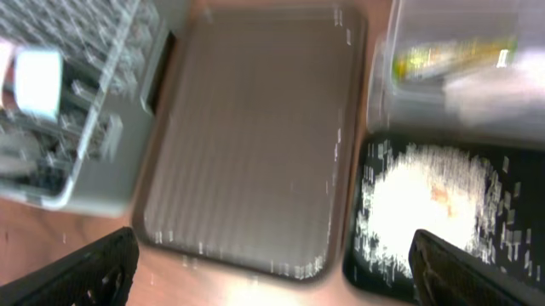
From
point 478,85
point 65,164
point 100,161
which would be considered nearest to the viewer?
point 478,85

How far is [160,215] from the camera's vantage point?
406 millimetres

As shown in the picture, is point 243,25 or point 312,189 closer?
point 312,189

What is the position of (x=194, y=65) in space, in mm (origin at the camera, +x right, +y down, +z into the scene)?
(-127, -144, 464)

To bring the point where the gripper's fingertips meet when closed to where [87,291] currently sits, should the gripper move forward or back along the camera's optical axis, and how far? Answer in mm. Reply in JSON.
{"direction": "back", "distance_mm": 23}

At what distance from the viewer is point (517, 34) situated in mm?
314

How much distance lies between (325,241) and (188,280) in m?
0.192

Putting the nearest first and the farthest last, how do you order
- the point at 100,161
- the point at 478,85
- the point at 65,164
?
the point at 478,85 → the point at 100,161 → the point at 65,164

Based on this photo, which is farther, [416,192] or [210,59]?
[210,59]

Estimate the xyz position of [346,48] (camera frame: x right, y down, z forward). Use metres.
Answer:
(0.111, -0.152, 0.403)

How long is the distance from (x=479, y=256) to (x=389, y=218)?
0.314 feet

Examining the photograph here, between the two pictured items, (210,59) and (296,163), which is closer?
(296,163)

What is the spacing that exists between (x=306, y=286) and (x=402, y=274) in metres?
0.111

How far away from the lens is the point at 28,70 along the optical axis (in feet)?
1.318

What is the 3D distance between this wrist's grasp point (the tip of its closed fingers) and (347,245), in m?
0.264

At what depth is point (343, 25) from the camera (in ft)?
1.358

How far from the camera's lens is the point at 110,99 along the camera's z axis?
377mm

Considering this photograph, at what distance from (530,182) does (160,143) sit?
48.3cm

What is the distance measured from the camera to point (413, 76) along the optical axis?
1.117ft

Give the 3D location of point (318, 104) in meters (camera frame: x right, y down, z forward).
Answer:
(0.068, -0.067, 0.391)

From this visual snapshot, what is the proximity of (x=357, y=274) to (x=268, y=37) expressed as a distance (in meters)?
0.364

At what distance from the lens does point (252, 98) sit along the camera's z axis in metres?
0.420

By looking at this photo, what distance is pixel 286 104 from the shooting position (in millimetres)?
403

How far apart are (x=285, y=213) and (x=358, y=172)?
107 mm

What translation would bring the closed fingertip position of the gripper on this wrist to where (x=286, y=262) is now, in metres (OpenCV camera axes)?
(0.021, 0.103, 0.249)

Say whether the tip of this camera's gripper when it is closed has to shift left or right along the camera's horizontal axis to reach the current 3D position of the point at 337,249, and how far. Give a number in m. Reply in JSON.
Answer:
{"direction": "right", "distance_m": 0.081}

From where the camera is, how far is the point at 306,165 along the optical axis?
0.371 metres
